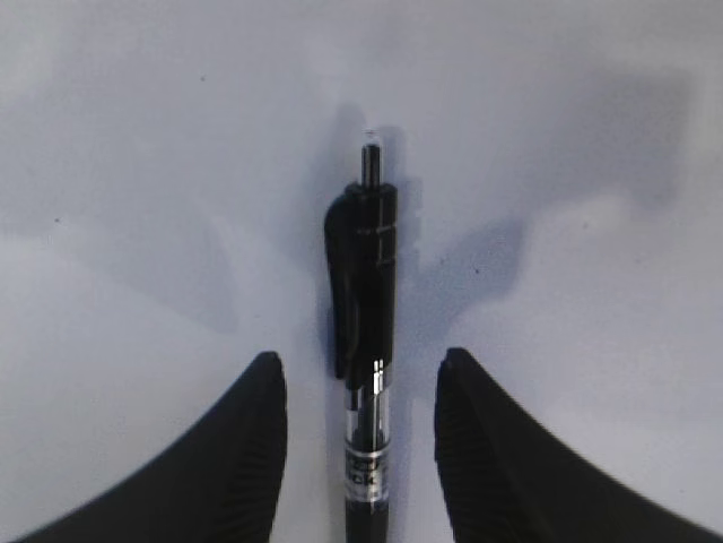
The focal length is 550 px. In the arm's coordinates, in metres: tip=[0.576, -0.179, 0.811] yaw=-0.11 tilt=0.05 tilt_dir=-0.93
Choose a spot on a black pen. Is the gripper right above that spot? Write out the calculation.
Black pen: pixel (367, 273)
Spot straight below the gripper: (356, 346)
Offset right in the image ≈ 0.003 m
Offset up in the image ≈ 0.018 m
Image right, in the arm's axes = (cos(yaw), sin(yaw)) = (cos(-0.11), sin(-0.11)) = (0.994, -0.110)
Image up, in the arm's axes = (-sin(yaw), cos(yaw)) = (0.110, 0.994)
Move = offset right · image right + offset up · image up = 0.003 · (0.994, -0.110) + 0.018 · (0.110, 0.994) = (0.005, 0.018) m
Target = tip + move = (0.576, -0.179) + (0.005, 0.018) = (0.581, -0.161) m
Length of the move = √(0.005² + 0.018²) = 0.019 m
Lined up (within 0.02 m)? 0.019 < 0.02, so yes
